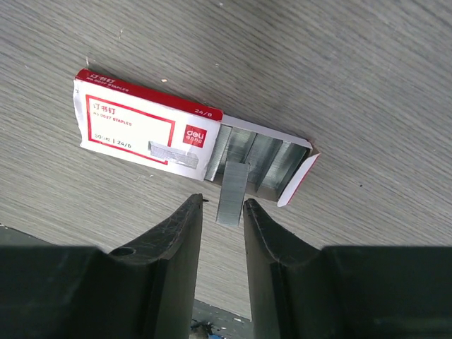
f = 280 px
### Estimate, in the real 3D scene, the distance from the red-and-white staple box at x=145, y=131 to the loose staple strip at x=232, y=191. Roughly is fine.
~5 cm

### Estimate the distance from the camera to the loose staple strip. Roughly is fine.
~14 cm

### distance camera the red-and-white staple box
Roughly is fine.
~13 cm

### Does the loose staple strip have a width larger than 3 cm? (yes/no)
no

